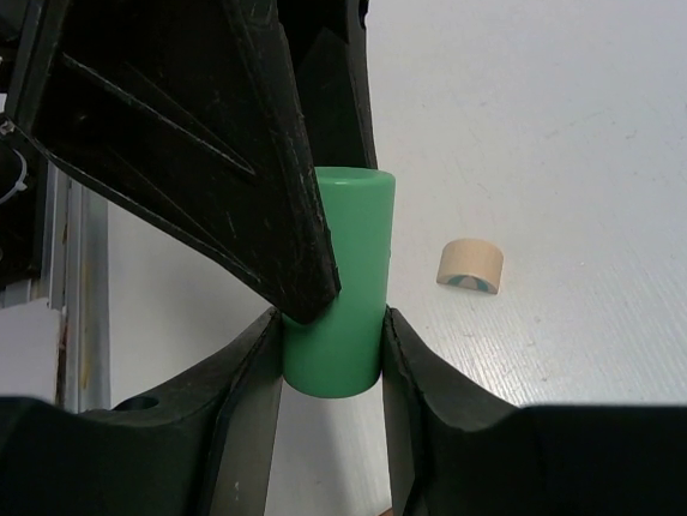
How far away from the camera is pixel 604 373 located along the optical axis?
0.29m

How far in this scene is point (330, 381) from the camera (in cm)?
12.6

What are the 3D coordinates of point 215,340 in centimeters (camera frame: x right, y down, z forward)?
(-9.4, 6.0, 34.4)

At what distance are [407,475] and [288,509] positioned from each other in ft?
0.78

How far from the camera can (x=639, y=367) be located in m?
0.29

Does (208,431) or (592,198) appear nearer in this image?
(208,431)

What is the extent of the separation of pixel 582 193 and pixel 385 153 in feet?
0.53

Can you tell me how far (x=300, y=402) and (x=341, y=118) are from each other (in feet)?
0.74

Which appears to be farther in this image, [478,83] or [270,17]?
[478,83]

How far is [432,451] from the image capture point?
0.06 meters

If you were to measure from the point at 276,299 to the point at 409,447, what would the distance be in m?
0.05

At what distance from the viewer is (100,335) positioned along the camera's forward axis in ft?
1.18

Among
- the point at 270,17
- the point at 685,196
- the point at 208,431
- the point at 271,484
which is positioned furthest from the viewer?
the point at 685,196

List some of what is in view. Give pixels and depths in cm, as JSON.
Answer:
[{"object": "tan half-round block", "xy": [471, 268], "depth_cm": 32.0}, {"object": "mint green cylinder", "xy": [344, 259], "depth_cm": 11.7}]

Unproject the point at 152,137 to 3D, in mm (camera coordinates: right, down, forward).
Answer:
(-45, -29, 112)

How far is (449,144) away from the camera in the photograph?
0.40 meters

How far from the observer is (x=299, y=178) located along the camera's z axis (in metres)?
0.10

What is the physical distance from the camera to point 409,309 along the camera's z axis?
335 millimetres
